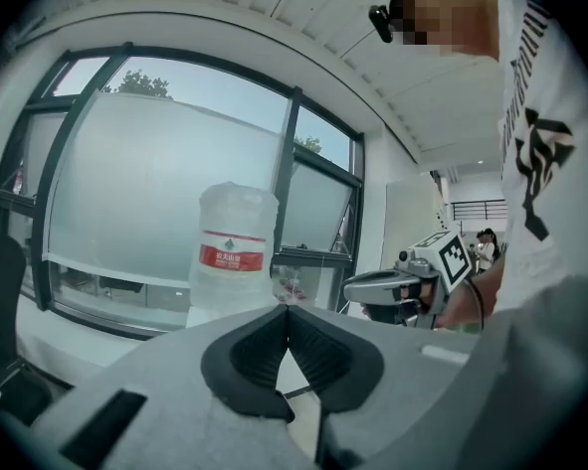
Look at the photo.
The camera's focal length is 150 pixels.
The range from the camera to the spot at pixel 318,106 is 129 centimetres.
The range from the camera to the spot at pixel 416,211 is 103 centimetres.
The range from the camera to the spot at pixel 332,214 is 148 centimetres.
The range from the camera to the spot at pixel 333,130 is 148 centimetres.
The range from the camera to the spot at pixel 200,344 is 5 centimetres.
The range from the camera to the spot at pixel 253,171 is 101 centimetres.
